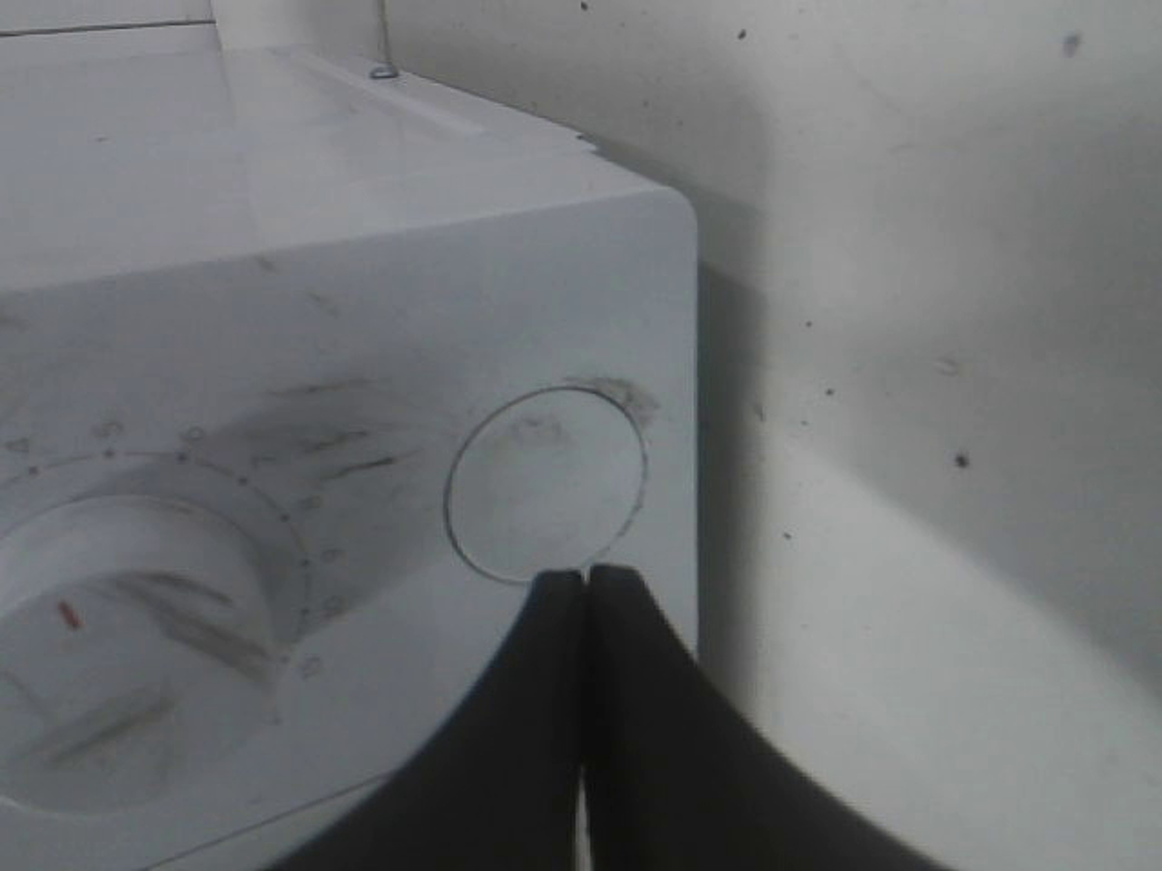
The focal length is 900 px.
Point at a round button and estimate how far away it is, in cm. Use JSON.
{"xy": [545, 483], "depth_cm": 14.7}
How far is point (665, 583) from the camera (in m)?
0.168
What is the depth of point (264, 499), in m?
0.127
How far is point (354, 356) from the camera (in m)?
0.126
